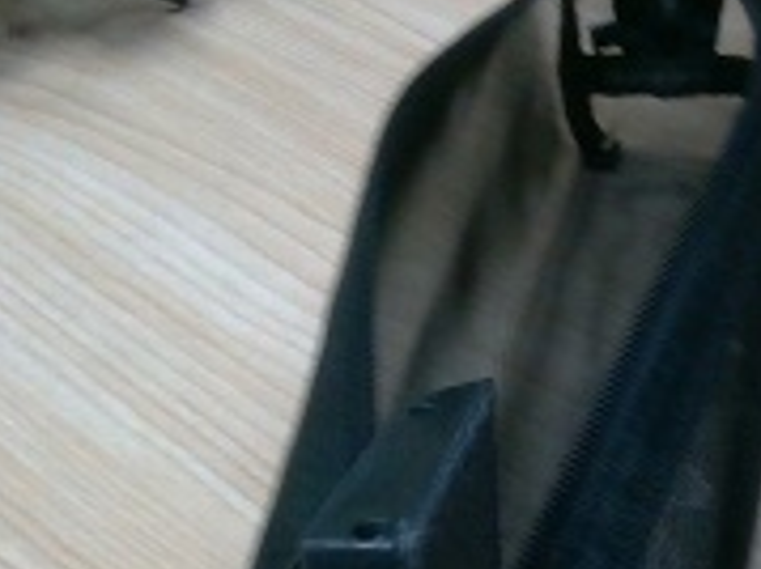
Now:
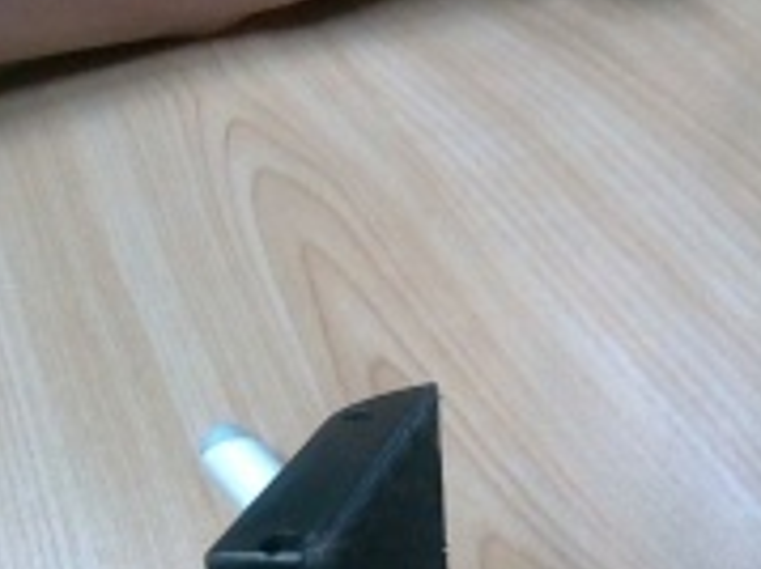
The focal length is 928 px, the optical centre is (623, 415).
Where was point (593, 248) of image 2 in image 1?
[86, 309]
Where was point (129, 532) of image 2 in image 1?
out of view
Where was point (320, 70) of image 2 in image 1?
out of view
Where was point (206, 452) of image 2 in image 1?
out of view
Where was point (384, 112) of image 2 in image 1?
out of view
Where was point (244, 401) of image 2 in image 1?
out of view
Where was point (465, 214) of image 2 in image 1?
out of view
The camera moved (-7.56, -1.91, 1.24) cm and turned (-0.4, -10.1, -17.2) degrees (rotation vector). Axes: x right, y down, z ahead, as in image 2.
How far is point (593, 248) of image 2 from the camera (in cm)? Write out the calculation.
Match in image 1: (86, 309)
Lens distortion: small
With the camera's turn undone = (86, 309) rotated by (0.4, 10.1, 17.2) degrees = (334, 191)
Disparity in x = 334 - 593 = -259 px
Pixels from centre = 334 - 623 = -289 px
Depth = (focal length * move right - pixels from centre * move ahead) / disparity = (928 * (-7.56) - (-289) * 1.24) / (-259) = (-7015.68 - (-358.36)) / (-259) = -6657.32 / (-259) = 25.7 cm
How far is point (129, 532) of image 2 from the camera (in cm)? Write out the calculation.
Match in image 1: out of view, so can't triangulate
Estimated depth: about 19.7 cm
